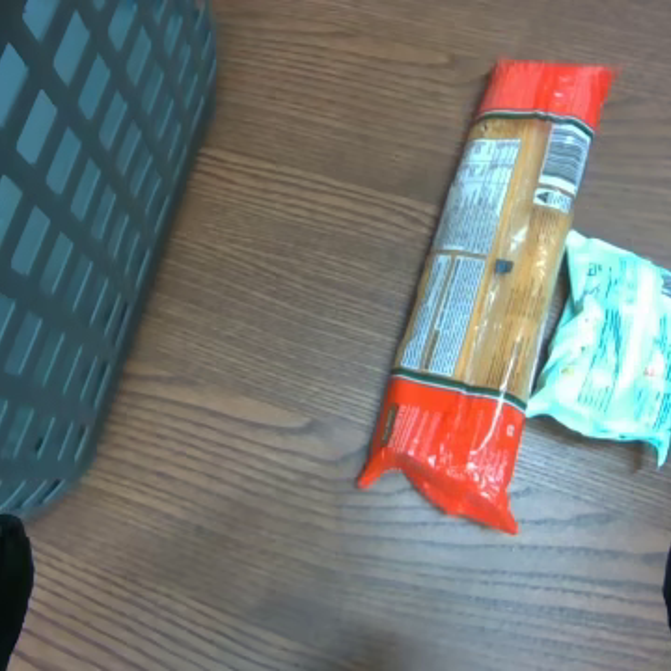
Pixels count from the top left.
Input: If someone who confuses left with right were asked to point at the object on the right here, which would they point at, the long orange-red package or the teal packet near (606, 390)?
Output: the long orange-red package
Input: Would at least one of these be false in the camera view: 'the teal packet near (606, 390) is right of the gripper', 'the gripper is left of the teal packet near (606, 390)'?
Output: no
Input: If a vertical line through the gripper splits the frame and I delete the piece holding the long orange-red package, is it the right or left piece that gets deleted?
Output: right
